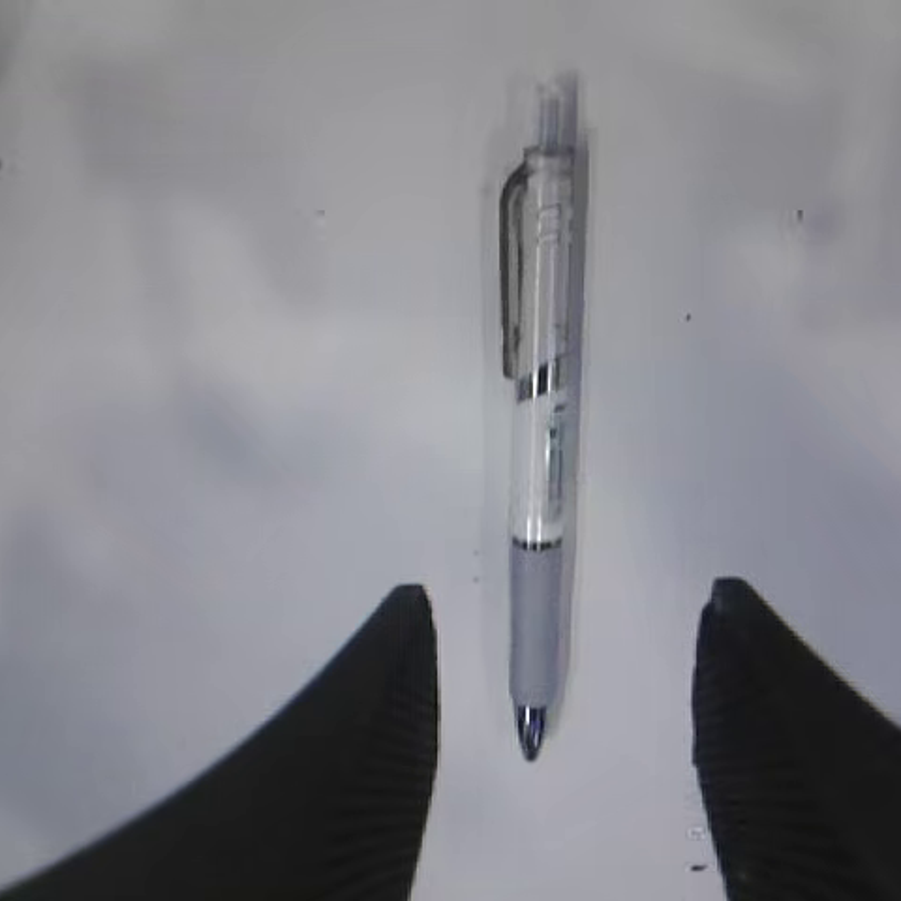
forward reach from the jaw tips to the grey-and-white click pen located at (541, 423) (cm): 8.6
